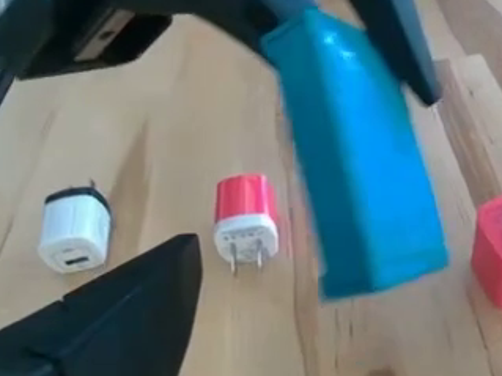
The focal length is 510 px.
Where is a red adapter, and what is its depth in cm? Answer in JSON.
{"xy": [243, 221], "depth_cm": 24.3}
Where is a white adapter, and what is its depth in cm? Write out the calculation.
Location: (73, 227)
Opposite edges: (74, 188), (74, 271)
Size in pixels = 271 - 188 = 83 px
Actual size ~ 4.4 cm
Distance from the camera = focal length * actual size / size in pixels = 510 * 4.4 / 83 = 27.0 cm
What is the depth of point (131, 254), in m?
0.276
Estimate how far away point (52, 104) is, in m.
0.380
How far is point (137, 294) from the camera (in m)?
0.077
